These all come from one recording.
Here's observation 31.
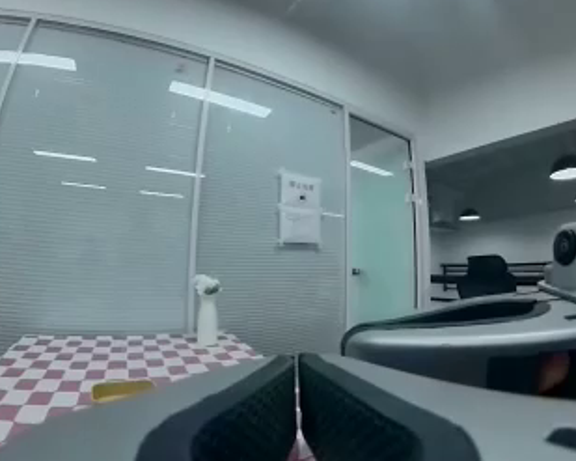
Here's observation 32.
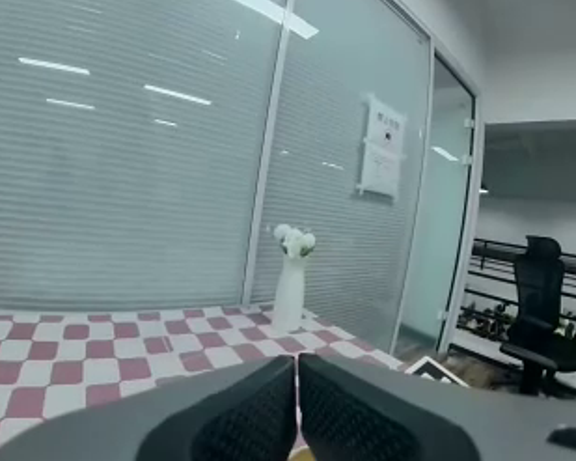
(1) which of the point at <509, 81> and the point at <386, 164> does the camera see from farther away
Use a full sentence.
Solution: Between the point at <509, 81> and the point at <386, 164>, the one lying at greater depth is the point at <509, 81>.
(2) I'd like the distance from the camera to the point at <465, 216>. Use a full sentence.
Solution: The distance between the lens and the point at <465, 216> is 218 cm.
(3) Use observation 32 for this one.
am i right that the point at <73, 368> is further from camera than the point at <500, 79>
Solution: Nope.
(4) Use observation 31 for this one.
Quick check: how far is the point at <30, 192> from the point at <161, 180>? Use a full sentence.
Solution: Going straight from the point at <30, 192> to the point at <161, 180> covers 65 cm.
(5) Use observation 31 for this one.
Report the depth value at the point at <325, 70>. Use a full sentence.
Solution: The distance from the camera to the point at <325, 70> is 205 cm.
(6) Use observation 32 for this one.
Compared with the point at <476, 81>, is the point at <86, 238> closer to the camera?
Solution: Yep.
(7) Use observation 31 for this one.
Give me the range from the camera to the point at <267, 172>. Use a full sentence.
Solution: The camera depth at the point at <267, 172> is 172 cm.
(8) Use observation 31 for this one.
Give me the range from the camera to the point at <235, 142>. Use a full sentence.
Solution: Along the camera's viewing axis, the point at <235, 142> is 162 cm out.
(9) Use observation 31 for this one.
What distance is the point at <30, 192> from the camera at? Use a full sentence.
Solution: Seen from the camera, the point at <30, 192> lies at a depth of 105 cm.
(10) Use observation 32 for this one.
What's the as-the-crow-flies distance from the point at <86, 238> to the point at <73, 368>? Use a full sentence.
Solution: Going straight from the point at <86, 238> to the point at <73, 368> covers 38 cm.
